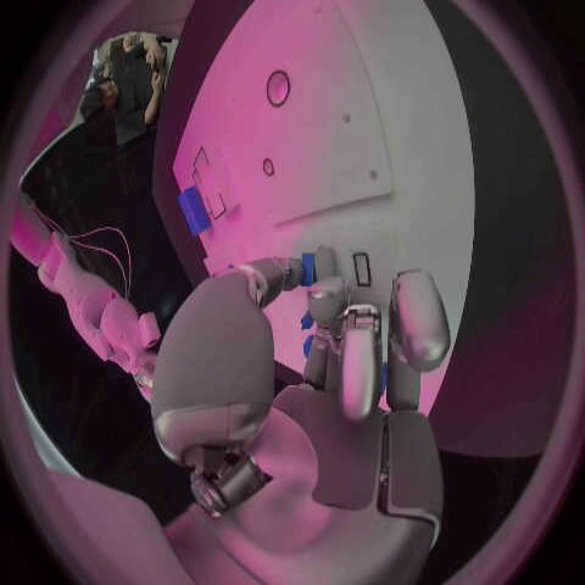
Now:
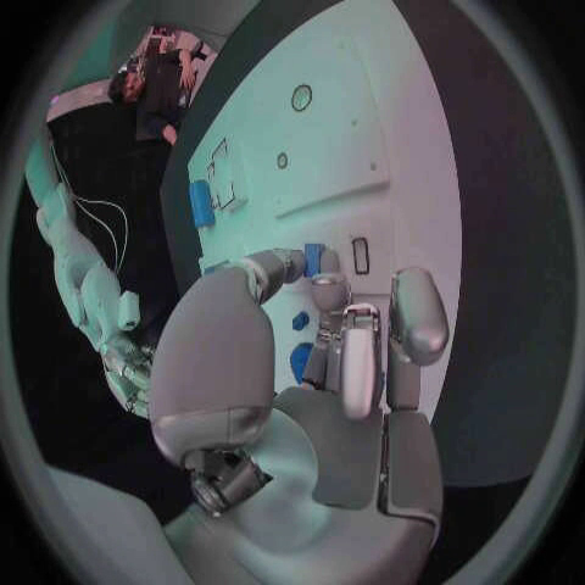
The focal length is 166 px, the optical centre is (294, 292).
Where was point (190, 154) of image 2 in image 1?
[173, 157]
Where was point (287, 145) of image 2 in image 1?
[270, 149]
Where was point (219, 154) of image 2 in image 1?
[201, 162]
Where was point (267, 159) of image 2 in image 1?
[252, 165]
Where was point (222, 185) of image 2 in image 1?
[211, 196]
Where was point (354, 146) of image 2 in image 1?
[348, 149]
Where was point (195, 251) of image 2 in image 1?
[200, 254]
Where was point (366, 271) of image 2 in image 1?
[367, 283]
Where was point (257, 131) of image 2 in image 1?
[236, 132]
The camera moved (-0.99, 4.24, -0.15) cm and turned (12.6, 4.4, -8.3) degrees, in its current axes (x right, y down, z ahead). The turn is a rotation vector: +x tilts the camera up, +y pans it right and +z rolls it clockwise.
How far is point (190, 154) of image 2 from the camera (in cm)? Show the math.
In image 1: (173, 157)
Lens distortion: too large to triangulate
Depth ~ 26.6 cm
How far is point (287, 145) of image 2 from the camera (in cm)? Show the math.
In image 1: (270, 149)
Lens distortion: too large to triangulate
Depth ~ 13.3 cm
